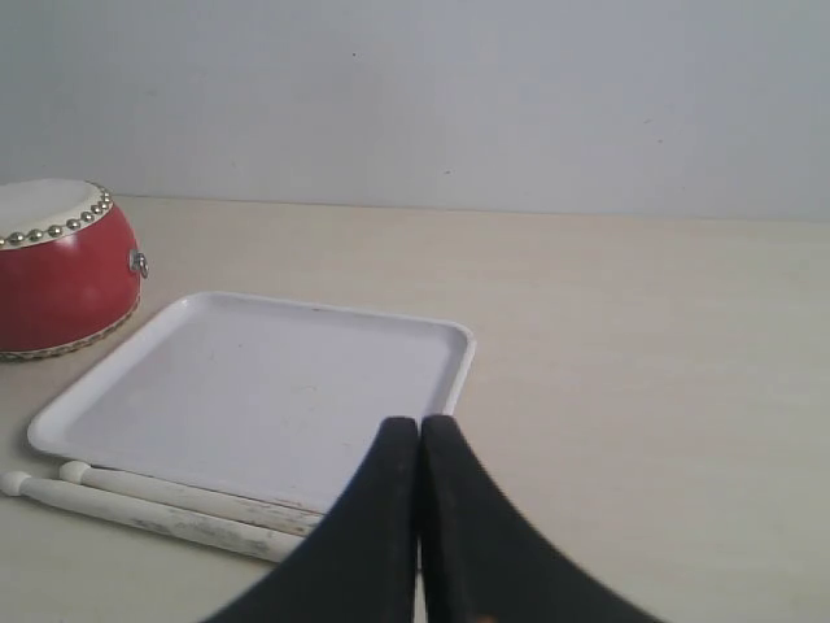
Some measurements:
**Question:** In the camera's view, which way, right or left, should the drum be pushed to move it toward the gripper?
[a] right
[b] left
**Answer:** [a]

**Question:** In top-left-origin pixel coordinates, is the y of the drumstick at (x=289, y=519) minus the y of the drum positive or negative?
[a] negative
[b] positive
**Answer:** [b]

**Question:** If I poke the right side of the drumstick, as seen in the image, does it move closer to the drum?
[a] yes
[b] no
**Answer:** [a]

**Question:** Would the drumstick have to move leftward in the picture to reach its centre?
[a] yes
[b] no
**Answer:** [b]

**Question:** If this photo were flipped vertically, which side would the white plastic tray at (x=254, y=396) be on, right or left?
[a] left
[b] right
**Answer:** [a]

